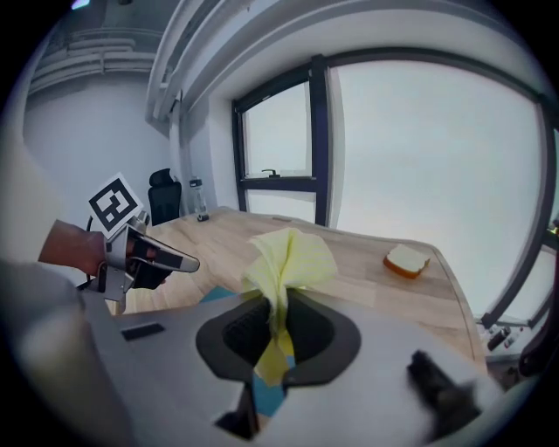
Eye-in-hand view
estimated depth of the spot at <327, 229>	21.0 inches
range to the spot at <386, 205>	26.4 inches
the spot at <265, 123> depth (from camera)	39.7 inches
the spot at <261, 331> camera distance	3.1 inches
